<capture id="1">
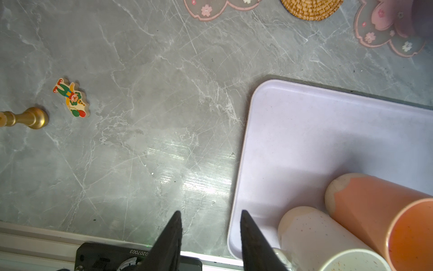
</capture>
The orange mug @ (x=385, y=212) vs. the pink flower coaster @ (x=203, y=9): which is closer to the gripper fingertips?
the orange mug
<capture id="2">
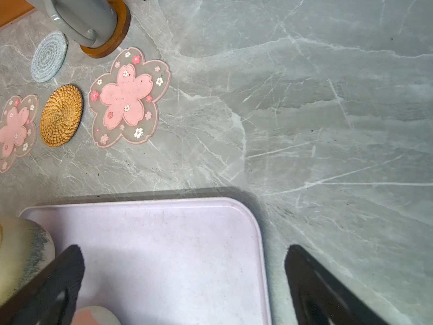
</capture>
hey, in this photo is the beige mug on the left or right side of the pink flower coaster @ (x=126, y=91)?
left
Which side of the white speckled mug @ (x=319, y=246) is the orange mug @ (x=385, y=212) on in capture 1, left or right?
right
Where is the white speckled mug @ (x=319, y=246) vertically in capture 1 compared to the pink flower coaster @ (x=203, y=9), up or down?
down
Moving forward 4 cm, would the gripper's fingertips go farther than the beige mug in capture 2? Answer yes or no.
no
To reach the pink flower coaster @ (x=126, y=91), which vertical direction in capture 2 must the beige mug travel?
up
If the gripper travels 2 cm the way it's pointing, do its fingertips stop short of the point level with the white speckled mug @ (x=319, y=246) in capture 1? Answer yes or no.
yes
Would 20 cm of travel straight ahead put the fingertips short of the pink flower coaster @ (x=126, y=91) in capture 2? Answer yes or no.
yes
